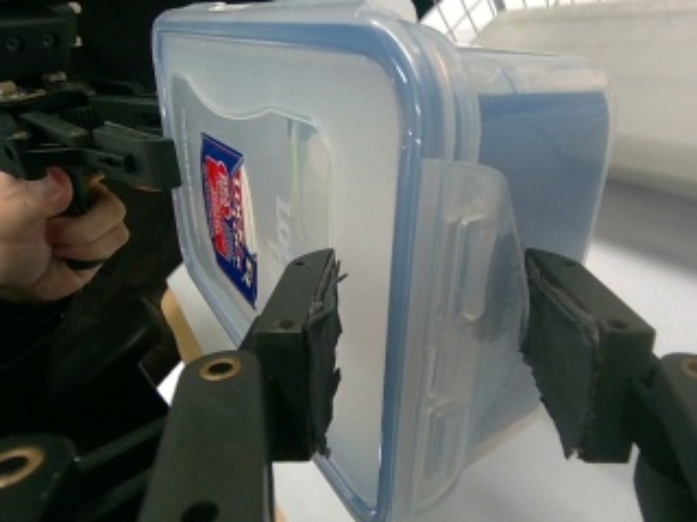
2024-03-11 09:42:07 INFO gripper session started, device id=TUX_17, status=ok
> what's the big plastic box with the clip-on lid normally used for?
storing food
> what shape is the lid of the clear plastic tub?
rectangular with rounded corners
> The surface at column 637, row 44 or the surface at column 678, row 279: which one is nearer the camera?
surface at column 678, row 279
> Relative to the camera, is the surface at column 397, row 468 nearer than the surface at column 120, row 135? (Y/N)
Y.
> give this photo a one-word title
container
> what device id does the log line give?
TUX_17
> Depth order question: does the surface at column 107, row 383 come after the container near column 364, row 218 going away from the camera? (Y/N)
Y.
